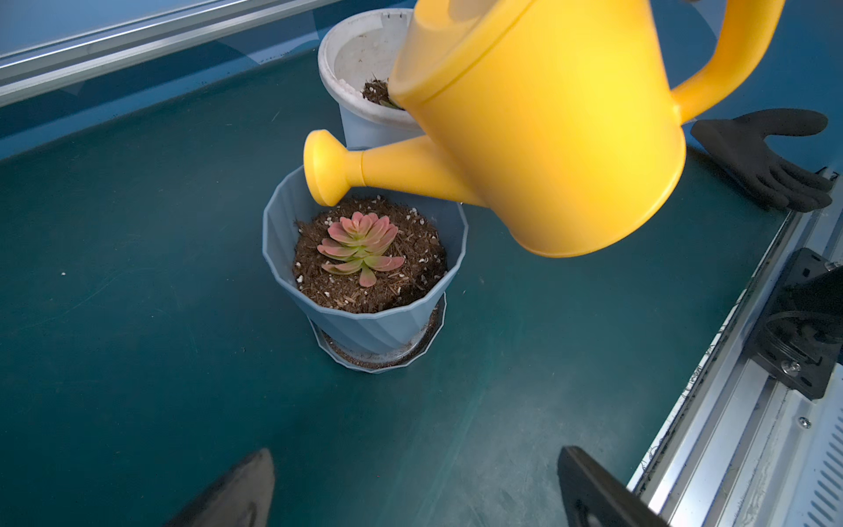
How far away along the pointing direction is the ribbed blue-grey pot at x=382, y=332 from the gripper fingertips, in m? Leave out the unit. 0.098
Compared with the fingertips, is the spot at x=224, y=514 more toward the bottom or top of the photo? bottom
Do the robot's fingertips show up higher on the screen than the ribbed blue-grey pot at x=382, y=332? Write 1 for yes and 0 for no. 0
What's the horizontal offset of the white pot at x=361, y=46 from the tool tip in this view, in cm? 5.4 left
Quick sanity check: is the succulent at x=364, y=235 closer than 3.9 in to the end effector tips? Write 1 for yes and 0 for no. 0
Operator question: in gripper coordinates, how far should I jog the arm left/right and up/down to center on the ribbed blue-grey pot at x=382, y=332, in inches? 0.9 left / 1.1 down
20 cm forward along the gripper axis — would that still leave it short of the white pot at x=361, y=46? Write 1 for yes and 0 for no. 1
